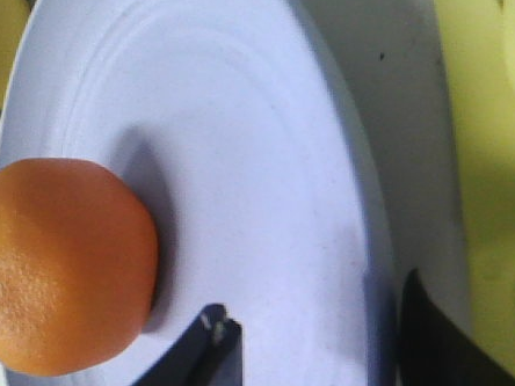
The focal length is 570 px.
For alignment with the orange located at (57, 235), would you move the gripper left or right?
Left
how far is the plate located at (173, 67) in front of gripper along the direction its pointing
9.8 cm
what's the side-to-side gap from the fingers to the plate located at (173, 67)
Left by 4.8 cm
fingertips to the orange located at (57, 235), forward component along the gripper's axis only?
5.6 cm
To get the plate located at (173, 67) straight ahead of the gripper, up or down in its camera view?
Up
